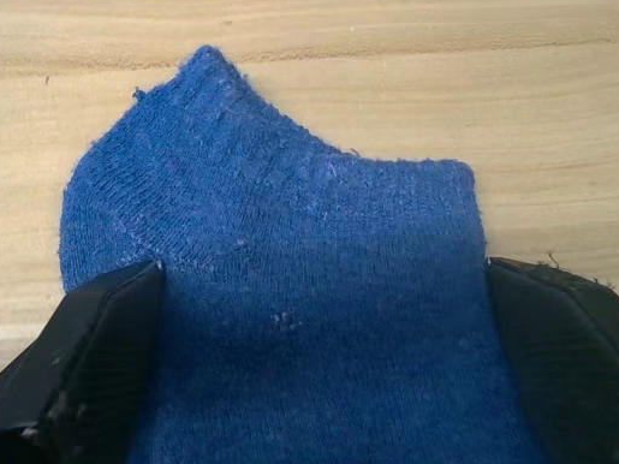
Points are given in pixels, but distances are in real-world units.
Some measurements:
need distance point (370, 367) to point (271, 178)
4.2 centimeters.
Point (518, 457) to point (273, 172), how far?
7.0 centimeters.
Is the gap between the camera and point (376, 167) smaller than 4 centimeters?
No.
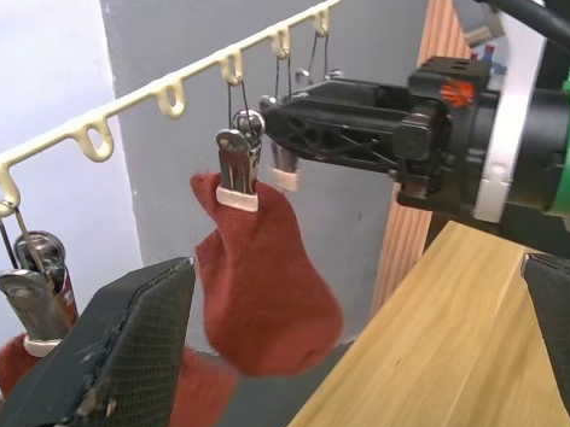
need distance point (490, 303) to point (69, 37)
79.8 centimeters.
Point (30, 57) to point (73, 333), how far?
87.7 centimeters.
Is the gap between the camera and point (397, 237) smaller than 70 centimeters?
Yes.
